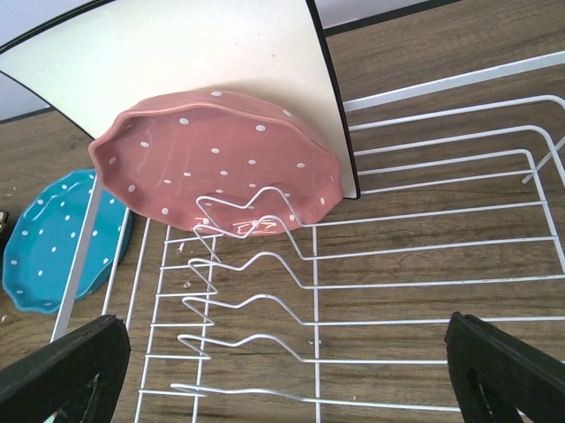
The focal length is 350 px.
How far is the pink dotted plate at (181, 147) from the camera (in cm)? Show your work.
True span ≈ 17.2 cm
Opposite edges: (95, 165), (331, 152)
Apparent span = √((331 − 95)² + (165 − 152)²) = 236 px
Depth = focal length × true span ÷ apparent span = 350 × 17.2 ÷ 236 = 25.5 cm
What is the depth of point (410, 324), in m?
0.294
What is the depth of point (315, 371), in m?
0.298
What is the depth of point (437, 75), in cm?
38.8
